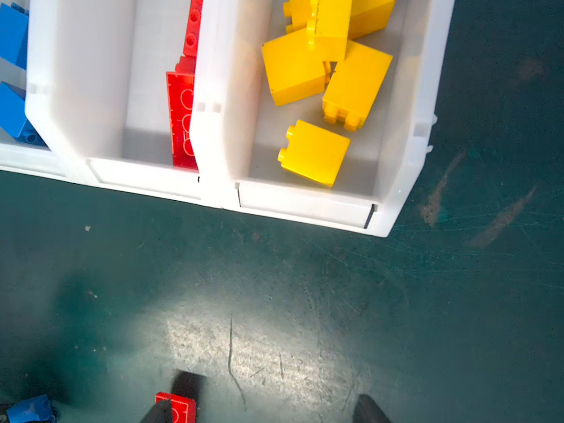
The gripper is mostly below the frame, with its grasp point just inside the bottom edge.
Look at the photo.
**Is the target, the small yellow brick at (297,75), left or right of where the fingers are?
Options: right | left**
right

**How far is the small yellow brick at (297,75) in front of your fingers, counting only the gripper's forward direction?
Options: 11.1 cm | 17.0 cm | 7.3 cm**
17.0 cm

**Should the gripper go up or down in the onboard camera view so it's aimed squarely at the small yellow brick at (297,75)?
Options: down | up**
up

